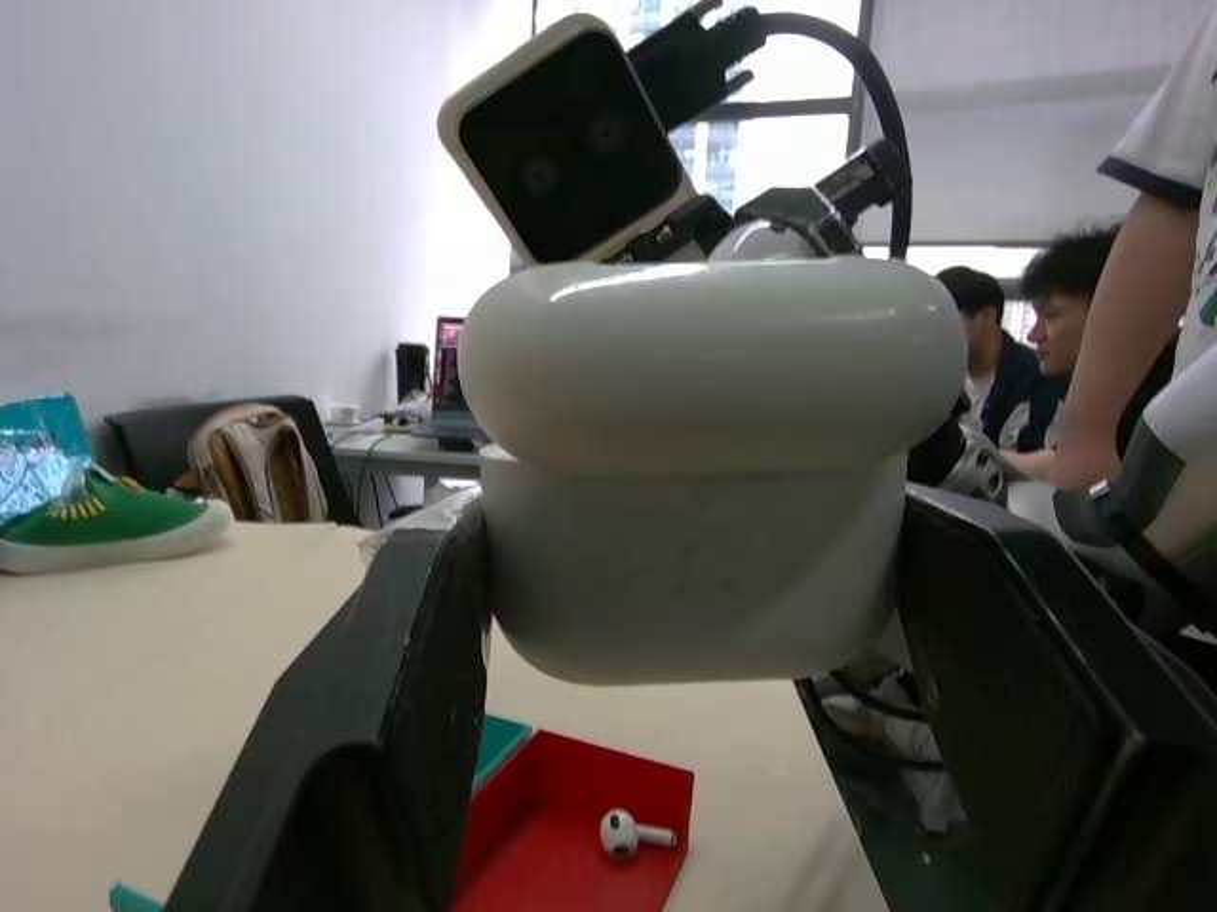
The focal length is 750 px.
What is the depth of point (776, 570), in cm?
8.9
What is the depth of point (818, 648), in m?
0.09
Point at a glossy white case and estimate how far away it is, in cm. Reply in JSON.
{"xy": [714, 493], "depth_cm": 8.7}
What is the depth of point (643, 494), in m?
0.09
